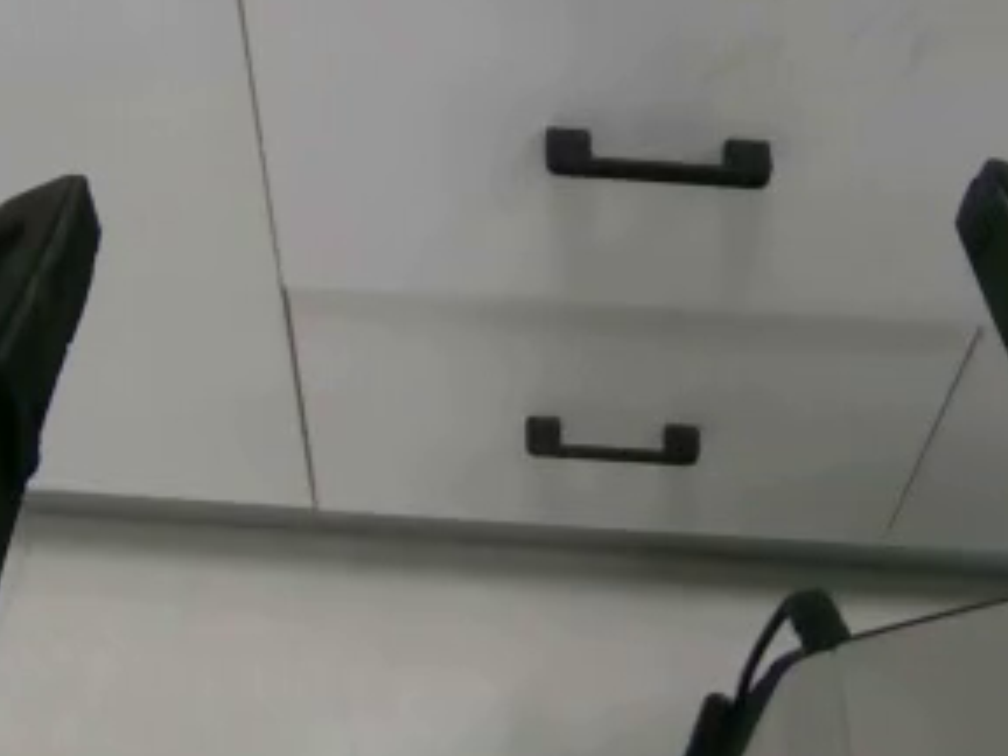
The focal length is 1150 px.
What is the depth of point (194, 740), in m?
0.73
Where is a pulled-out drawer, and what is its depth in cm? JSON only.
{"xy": [495, 414], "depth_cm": 65.9}
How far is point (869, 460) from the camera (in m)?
0.67
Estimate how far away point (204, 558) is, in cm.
80.7
